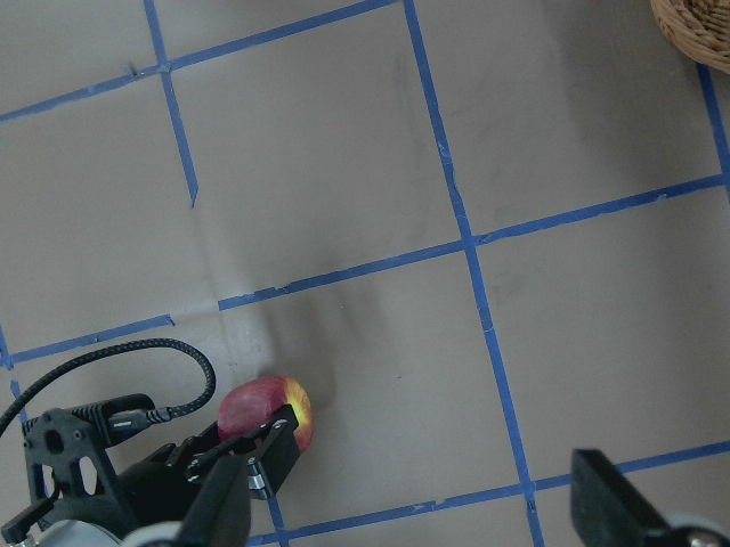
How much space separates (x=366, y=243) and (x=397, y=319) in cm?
7.8

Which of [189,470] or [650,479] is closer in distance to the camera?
[189,470]

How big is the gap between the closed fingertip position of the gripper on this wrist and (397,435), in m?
0.36

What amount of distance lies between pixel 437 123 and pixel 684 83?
0.22 metres

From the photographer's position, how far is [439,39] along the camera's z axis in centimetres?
48.6

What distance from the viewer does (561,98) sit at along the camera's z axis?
18.85 inches

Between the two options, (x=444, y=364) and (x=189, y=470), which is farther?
(x=444, y=364)

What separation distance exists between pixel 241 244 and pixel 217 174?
71 millimetres

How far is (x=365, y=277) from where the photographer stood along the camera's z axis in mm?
505

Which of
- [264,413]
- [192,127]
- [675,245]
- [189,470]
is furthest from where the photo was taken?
[192,127]

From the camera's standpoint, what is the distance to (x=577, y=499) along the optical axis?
5.55 inches

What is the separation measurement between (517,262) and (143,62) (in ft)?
1.34

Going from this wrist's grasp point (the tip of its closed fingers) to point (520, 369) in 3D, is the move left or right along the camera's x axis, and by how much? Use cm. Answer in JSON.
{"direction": "right", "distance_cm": 13.1}

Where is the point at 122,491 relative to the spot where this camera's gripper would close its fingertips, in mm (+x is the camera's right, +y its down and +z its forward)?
(-159, 74, 159)

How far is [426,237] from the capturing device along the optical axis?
1.633 ft

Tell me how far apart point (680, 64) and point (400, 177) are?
0.870ft

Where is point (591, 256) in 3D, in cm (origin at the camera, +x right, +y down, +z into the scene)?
(20.4, -1.5, 48.4)

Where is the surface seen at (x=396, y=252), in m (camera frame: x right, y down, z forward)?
(0.027, -0.020, 0.501)

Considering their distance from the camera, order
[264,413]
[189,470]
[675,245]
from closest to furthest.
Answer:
[189,470] < [264,413] < [675,245]

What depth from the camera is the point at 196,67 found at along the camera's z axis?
1.673 feet

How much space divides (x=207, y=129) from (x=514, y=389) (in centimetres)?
38.4

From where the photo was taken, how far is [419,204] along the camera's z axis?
0.50 meters

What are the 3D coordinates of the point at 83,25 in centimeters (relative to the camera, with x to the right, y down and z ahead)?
(-27.9, -24.4, 51.8)

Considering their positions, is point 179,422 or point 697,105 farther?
point 179,422

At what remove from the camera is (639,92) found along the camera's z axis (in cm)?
47.2

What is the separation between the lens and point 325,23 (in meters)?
0.50

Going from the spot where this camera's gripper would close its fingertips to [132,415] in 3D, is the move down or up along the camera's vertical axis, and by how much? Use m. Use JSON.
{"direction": "down", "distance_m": 0.037}
